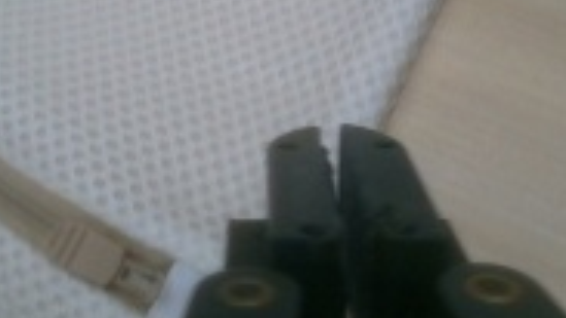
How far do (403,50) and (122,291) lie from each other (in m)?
0.085

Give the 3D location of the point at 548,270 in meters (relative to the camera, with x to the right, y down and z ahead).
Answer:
(0.056, 0.023, 0.144)

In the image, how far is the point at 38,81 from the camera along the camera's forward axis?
0.563ft

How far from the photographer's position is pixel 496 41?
157 mm

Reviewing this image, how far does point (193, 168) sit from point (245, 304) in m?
0.096

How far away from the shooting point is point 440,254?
0.072 meters

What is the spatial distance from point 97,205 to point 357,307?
0.318 ft

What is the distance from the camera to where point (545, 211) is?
14.6 centimetres

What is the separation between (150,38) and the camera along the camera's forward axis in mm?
171

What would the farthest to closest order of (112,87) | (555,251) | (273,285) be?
1. (112,87)
2. (555,251)
3. (273,285)

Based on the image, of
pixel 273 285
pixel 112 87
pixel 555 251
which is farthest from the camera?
pixel 112 87

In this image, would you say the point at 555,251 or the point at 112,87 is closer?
the point at 555,251

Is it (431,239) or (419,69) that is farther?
(419,69)

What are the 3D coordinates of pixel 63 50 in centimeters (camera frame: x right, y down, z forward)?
(-5.7, -2.8, 17.3)

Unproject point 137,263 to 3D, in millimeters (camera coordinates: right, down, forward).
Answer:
(-34, 24, 157)

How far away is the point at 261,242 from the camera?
8.4 centimetres

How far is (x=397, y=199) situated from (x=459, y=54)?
88 mm

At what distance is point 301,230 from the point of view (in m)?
0.076

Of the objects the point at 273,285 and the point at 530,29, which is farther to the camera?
the point at 530,29

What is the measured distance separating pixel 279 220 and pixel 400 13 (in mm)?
94

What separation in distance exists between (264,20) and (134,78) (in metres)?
0.036

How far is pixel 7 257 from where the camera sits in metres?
0.160

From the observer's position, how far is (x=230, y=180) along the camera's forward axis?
15.8 centimetres
